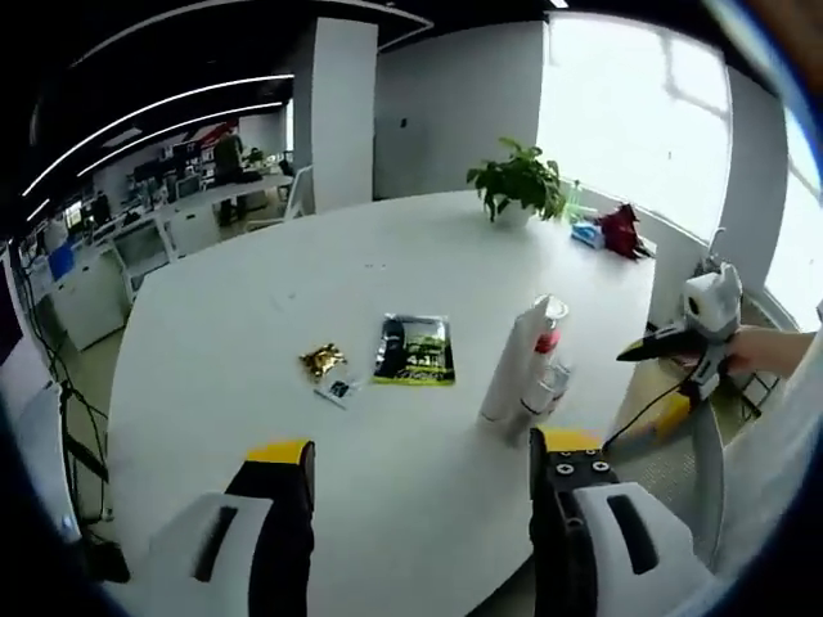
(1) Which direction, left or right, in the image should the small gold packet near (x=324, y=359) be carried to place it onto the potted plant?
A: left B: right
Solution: B
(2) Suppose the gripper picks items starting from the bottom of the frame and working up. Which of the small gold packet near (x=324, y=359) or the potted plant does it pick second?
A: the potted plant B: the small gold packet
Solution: A
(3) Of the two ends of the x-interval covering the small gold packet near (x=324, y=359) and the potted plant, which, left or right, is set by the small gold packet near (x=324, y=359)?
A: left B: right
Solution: A
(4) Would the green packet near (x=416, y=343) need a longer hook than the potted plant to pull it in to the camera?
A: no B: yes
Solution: A
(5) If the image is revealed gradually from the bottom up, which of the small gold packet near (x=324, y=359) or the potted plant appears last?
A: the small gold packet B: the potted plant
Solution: B
